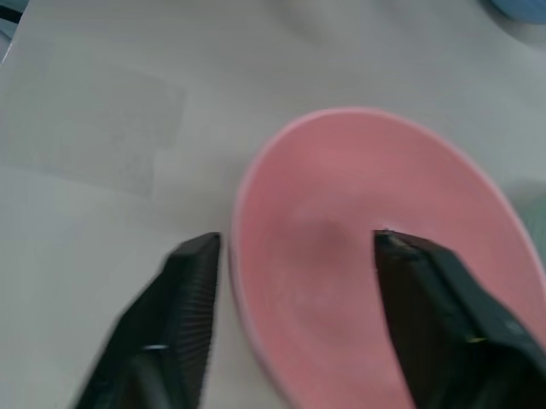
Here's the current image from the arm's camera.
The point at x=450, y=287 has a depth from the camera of 2.6 inches.
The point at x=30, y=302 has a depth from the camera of 5.0 inches.
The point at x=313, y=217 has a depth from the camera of 5.8 inches.
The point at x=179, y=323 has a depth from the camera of 2.4 inches.
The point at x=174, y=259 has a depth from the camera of 3.0 inches.
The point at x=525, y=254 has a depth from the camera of 5.9 inches.
